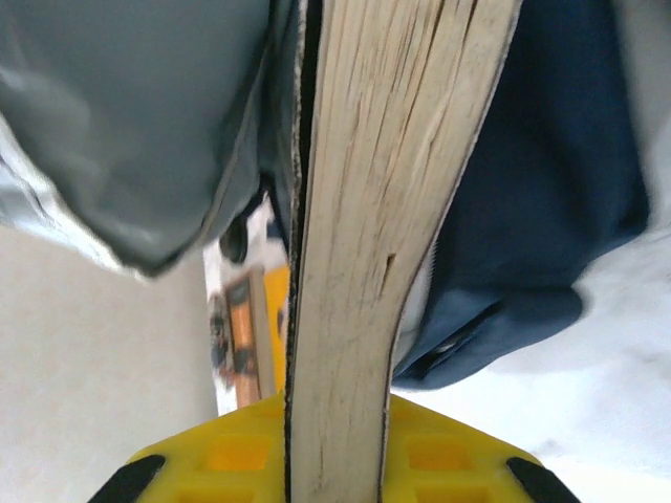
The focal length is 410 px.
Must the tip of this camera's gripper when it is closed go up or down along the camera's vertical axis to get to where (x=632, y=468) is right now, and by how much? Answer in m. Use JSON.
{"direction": "down", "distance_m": 0.067}

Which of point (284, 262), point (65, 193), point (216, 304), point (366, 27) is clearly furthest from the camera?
point (216, 304)

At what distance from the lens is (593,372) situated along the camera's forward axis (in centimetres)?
21.1

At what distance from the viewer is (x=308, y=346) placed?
0.053 m

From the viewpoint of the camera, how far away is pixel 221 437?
71 mm

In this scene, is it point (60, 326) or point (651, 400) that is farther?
point (60, 326)

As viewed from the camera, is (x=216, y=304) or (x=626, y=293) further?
(x=216, y=304)

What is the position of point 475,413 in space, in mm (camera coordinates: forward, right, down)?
(275, 94, 106)

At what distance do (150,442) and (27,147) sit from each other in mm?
762

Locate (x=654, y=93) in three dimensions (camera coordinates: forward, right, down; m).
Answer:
(0.180, 0.141, -0.071)

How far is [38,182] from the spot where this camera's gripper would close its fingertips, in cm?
15.4

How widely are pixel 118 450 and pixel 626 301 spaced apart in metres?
0.831

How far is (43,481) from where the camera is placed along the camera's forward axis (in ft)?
2.215

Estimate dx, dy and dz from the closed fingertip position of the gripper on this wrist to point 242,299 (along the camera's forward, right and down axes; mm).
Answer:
(502, -134, 28)

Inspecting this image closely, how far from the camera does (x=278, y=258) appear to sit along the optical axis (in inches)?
20.77

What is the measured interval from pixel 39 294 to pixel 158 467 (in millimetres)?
831

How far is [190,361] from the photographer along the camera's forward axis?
32.89 inches

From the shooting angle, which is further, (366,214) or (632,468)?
(632,468)

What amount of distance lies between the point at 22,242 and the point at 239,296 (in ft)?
1.444

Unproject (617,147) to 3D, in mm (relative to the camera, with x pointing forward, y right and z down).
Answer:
(161, 111, -42)

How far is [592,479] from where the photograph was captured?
0.695 ft

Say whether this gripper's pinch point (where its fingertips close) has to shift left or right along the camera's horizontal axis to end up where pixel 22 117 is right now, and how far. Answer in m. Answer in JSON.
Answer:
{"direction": "left", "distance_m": 0.120}

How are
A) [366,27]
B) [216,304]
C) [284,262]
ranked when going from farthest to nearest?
[216,304]
[284,262]
[366,27]

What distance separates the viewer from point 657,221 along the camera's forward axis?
0.186 m

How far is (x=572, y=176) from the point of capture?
15.8cm

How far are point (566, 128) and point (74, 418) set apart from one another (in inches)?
33.36
